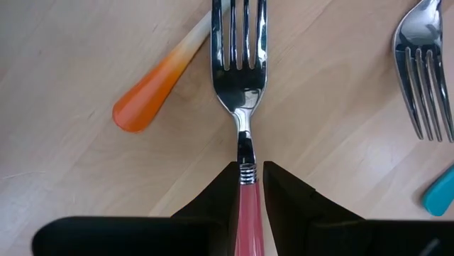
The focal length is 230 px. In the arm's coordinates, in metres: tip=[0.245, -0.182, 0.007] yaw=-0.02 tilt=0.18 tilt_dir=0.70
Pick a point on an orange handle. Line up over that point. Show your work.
Orange handle: at (153, 92)
Going straight down, the gripper lands at: (247, 164)
Offset right in the image ≈ -0.045 m
Offset up in the image ≈ 0.036 m
Image right, in the arm's axes = (cos(yaw), sin(yaw)) = (cos(-0.02), sin(-0.02)) = (1.000, -0.020)
Image up, in the arm's axes = (-sin(yaw), cos(yaw)) = (0.020, 1.000)
Move = offset right × image right + offset up × image up = -0.045 × (1.000, -0.020) + 0.036 × (0.020, 1.000) = (-0.044, 0.037) m
Target = tip + move = (0.245, -0.182) + (-0.044, 0.037) = (0.201, -0.145) m
Distance to move = √((-0.044)² + 0.037²) = 0.057 m
Lined up before the move (within 0.02 m)? 0.057 ≥ 0.02, so no
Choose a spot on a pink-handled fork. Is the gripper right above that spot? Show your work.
Pink-handled fork: at (241, 64)
Going straight down, the gripper lands at: (247, 164)
Offset right in the image ≈ -0.003 m
Offset up in the image ≈ 0.049 m
Image right, in the arm's axes = (cos(yaw), sin(yaw)) = (cos(-0.02), sin(-0.02)) = (1.000, -0.020)
Image up, in the arm's axes = (-sin(yaw), cos(yaw)) = (0.020, 1.000)
Move = offset right × image right + offset up × image up = -0.003 × (1.000, -0.020) + 0.049 × (0.020, 1.000) = (-0.002, 0.049) m
Target = tip + move = (0.245, -0.182) + (-0.002, 0.049) = (0.243, -0.133) m
Distance to move = √((-0.002)² + 0.049²) = 0.049 m
Lined up (within 0.02 m)? 0.049 ≥ 0.02, so no
